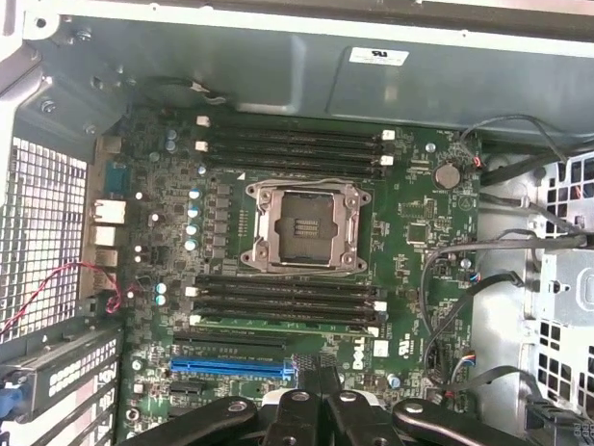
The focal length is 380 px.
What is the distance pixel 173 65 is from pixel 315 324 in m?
0.214

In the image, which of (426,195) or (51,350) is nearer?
(51,350)

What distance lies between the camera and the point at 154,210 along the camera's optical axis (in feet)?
1.019

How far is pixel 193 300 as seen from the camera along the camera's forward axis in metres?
0.299

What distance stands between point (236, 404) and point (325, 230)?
0.222m

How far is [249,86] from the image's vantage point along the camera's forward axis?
26.8cm

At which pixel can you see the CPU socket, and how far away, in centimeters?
(302, 224), 31.0 centimeters

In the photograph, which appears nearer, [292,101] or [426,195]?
[292,101]

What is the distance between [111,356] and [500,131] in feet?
1.174

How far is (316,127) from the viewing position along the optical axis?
31.6 centimetres

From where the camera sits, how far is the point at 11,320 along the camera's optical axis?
0.653ft

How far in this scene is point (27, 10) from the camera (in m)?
0.166

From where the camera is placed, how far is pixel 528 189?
336 mm

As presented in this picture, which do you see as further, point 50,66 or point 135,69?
point 135,69

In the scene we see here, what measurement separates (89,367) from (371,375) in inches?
8.30

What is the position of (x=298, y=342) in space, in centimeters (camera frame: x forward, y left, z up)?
(30.8, -0.2, -9.8)

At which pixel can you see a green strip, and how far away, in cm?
(279,327), 28.0 cm

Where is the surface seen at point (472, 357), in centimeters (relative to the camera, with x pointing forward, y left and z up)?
(29.4, -13.8, -10.6)

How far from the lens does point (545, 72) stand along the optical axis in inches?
8.15
